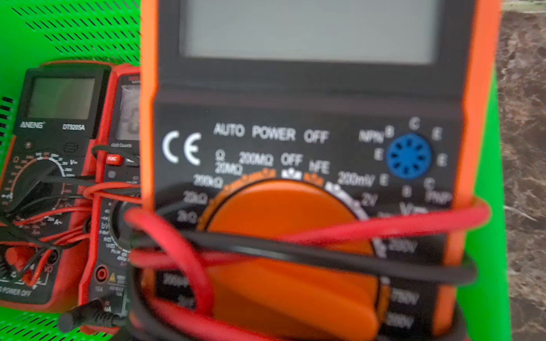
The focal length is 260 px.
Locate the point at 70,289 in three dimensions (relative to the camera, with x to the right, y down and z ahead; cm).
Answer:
(-14.1, 7.7, 19.2)

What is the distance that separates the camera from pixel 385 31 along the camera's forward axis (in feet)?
0.168

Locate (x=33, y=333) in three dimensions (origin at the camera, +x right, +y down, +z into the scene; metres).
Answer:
(-0.165, 0.105, 0.193)

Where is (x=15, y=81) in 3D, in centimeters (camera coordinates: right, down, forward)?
(-22.3, -7.3, 23.2)

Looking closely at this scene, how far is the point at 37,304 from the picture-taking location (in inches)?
7.44

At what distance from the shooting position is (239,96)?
0.192ft

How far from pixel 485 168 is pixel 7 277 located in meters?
0.289

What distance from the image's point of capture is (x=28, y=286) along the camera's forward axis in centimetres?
19.2

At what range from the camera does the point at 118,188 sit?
0.569 feet

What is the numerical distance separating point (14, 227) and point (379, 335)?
23.8 centimetres

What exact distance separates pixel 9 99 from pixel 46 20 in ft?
0.269

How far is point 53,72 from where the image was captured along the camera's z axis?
0.225 m

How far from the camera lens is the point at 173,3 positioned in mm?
60

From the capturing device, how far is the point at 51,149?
0.211 m

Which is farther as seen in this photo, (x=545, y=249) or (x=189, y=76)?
(x=545, y=249)

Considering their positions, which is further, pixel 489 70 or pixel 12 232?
pixel 12 232

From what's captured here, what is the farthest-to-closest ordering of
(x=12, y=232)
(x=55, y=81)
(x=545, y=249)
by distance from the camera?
(x=55, y=81) > (x=12, y=232) > (x=545, y=249)

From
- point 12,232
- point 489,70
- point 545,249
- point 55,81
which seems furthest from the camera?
point 55,81

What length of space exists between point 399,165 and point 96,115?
23.2 centimetres

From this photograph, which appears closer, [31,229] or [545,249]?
[545,249]

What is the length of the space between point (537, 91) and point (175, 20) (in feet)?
0.842

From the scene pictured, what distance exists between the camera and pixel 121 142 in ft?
0.591

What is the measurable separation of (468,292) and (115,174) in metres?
0.202
